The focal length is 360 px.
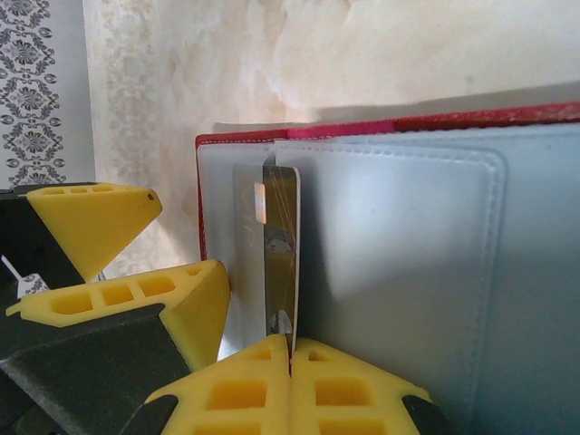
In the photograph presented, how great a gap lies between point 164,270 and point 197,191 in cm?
6.5

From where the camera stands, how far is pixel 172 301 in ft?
0.339

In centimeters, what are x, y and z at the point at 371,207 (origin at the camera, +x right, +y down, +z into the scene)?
(1.8, -0.3, 7.8)

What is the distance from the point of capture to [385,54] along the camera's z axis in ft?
0.250

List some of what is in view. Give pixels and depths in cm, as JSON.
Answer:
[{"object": "credit card", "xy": [282, 254], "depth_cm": 10.0}]

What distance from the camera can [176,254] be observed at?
0.217m

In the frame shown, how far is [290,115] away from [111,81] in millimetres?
308

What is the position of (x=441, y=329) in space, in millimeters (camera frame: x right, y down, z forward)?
(29, 20, 67)

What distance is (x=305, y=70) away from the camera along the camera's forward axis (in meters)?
0.098

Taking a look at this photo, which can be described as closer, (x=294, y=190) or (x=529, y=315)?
(x=529, y=315)

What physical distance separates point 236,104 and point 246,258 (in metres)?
0.058

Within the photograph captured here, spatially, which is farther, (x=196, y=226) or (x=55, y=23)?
(x=55, y=23)

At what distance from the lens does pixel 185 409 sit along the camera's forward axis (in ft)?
0.197

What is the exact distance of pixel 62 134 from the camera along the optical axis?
521 millimetres

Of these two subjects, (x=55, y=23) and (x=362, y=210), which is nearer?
(x=362, y=210)

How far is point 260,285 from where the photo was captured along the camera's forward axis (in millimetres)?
117

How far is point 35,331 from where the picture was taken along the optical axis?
87 mm
